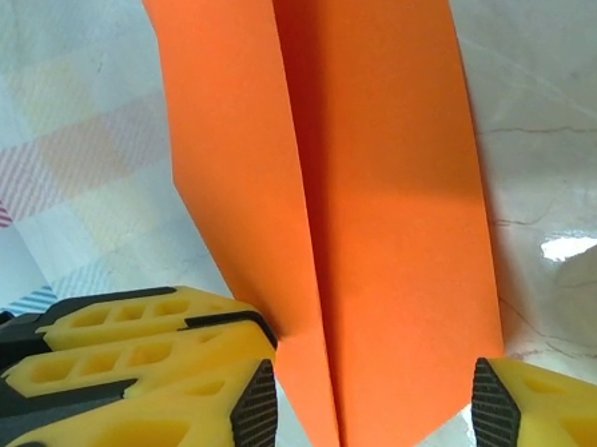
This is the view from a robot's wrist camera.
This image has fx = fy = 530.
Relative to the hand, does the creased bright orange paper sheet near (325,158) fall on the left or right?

left

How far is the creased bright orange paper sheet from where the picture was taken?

11.5cm

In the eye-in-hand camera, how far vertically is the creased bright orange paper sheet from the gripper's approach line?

2.7cm up

